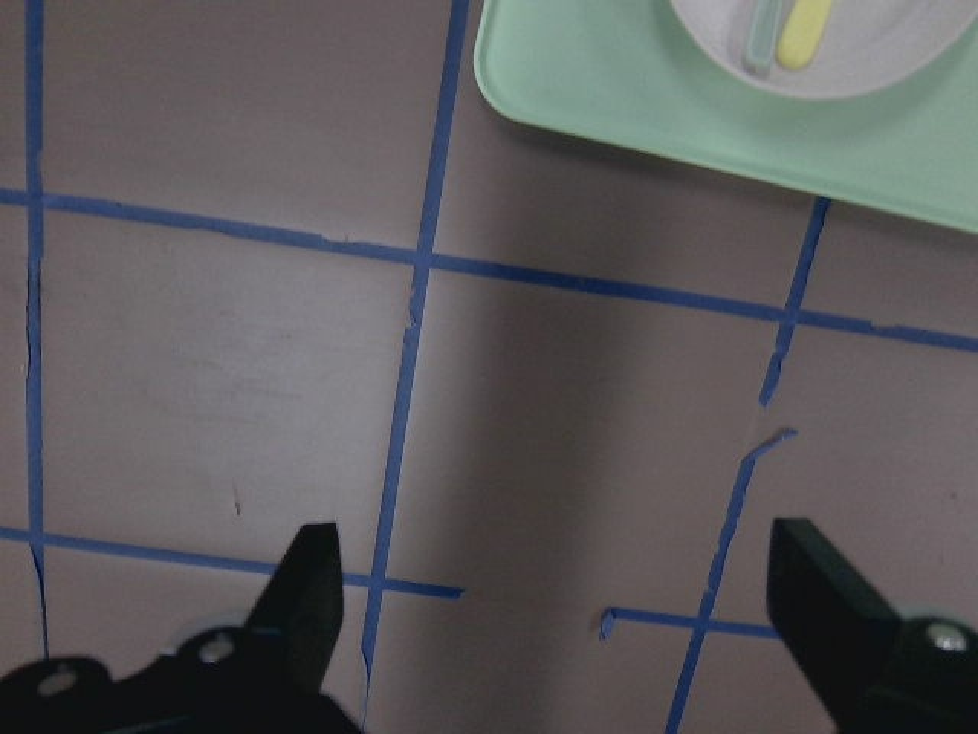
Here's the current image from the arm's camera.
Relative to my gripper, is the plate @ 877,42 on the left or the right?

I'm going with right.

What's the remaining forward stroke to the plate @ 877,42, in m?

Roughly 0.283 m ahead of the tips.

